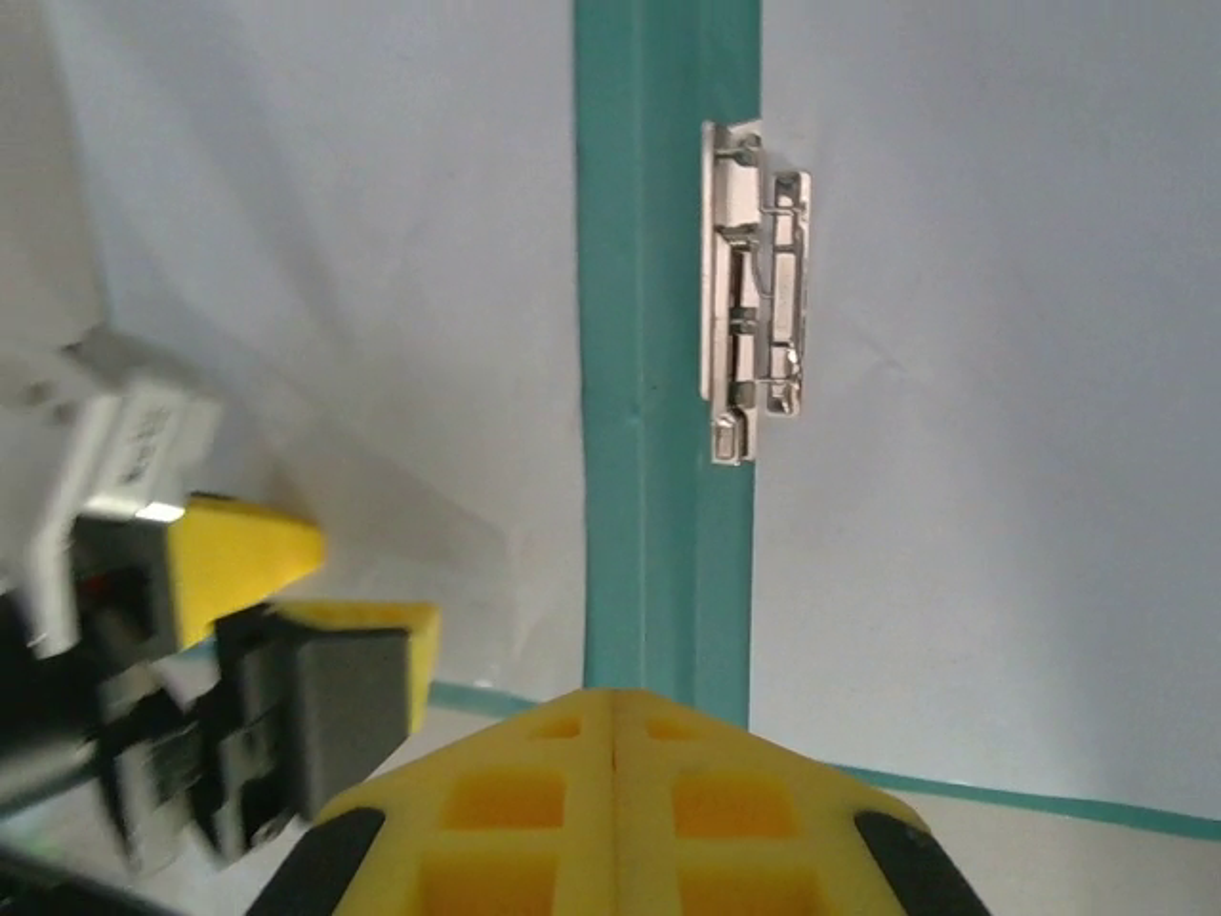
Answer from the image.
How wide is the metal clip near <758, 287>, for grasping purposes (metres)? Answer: roughly 0.030 m
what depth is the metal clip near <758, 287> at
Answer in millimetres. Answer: roughly 226 mm
